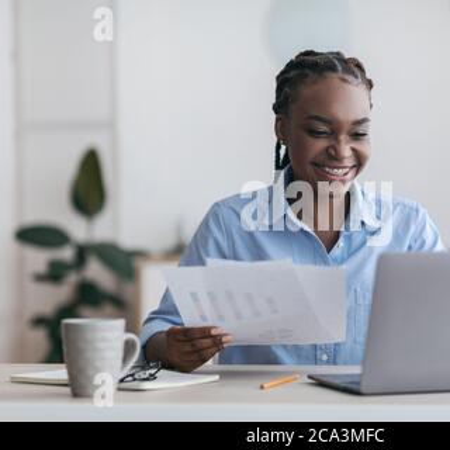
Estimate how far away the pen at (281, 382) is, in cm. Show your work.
Opposite edges: (259, 387), (299, 376)
True size parallel to the image plane: about 5.4 cm
Apparent size = sqrt((299 - 259)^2 + (387 - 376)^2) = 41 px
Focal length: about 1580 px
Depth = focal length * true size / apparent size = 1580 * 5.4 / 41 = 208.1 cm
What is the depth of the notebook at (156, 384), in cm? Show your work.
Opposite edges: (10, 379), (218, 379)
True size parallel to the image plane: about 27.6 cm
Apparent size = 218 - 10 = 208 px
Depth = focal length * true size / apparent size = 1580 * 27.6 / 208 = 209.7 cm
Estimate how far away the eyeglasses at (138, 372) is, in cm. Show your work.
Opposite edges: (119, 380), (157, 377)
True size parallel to the image plane: about 5.2 cm
Apparent size = sqrt((157 - 119)^2 + (380 - 377)^2) = 38 px
Depth = focal length * true size / apparent size = 1580 * 5.2 / 38 = 216.2 cm
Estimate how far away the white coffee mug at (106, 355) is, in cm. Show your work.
Opposite edges: (62, 351), (140, 351)
True size parallel to the image plane: about 9.6 cm
Apparent size = 140 - 62 = 78 px
Depth = focal length * true size / apparent size = 1580 * 9.6 / 78 = 194.5 cm
